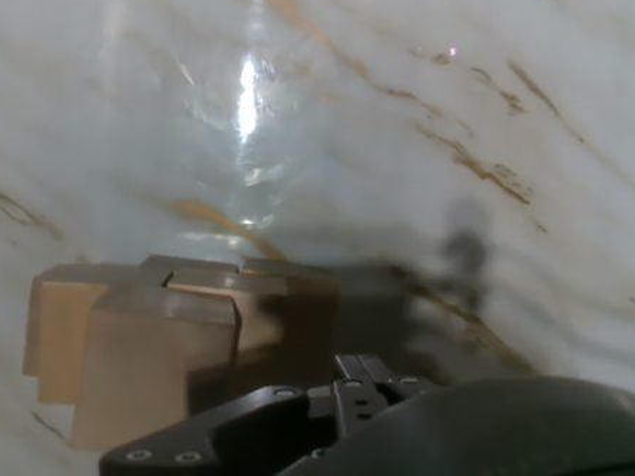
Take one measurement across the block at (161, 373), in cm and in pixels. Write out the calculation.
True span ≈ 5.8 cm
Opposite edges: (83, 362), (225, 383)
Span in pixels = √((225 - 83)² + (383 - 362)²) = 144 px
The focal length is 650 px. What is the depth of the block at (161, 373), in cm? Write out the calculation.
Depth = focal length × true span / span in pixels = 650 × 5.8 / 144 = 26.2 cm
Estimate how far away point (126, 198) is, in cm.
43.1
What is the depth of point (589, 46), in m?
0.421
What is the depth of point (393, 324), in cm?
43.5
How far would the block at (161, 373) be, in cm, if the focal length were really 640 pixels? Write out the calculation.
Depth = focal length × true span / span in pixels = 640 × 5.8 / 144 = 25.8 cm
